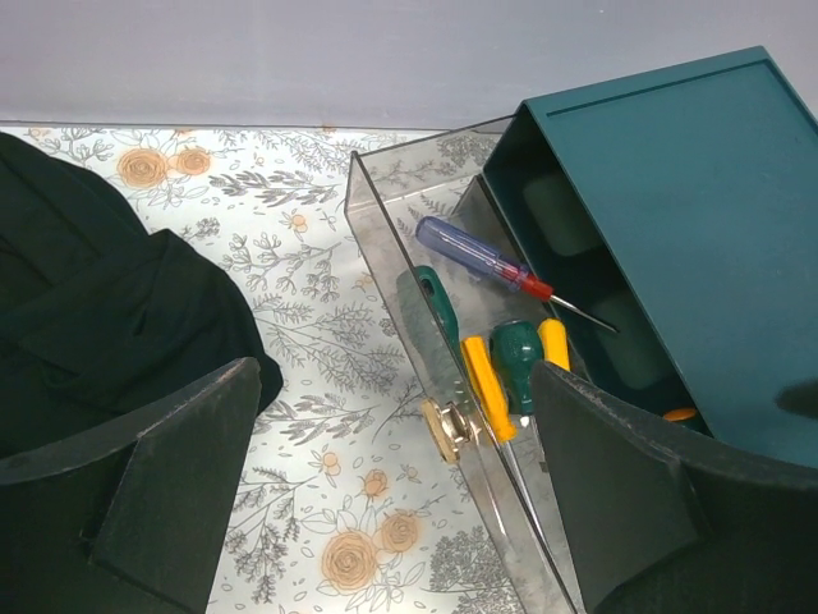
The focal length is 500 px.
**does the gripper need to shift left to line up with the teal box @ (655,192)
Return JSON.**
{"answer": false}

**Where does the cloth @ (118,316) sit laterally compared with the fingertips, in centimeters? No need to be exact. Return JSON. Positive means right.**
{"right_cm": -19}

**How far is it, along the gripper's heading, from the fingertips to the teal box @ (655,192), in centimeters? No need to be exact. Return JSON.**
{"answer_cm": 18}

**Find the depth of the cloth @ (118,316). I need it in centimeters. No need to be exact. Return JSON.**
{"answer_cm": 34}

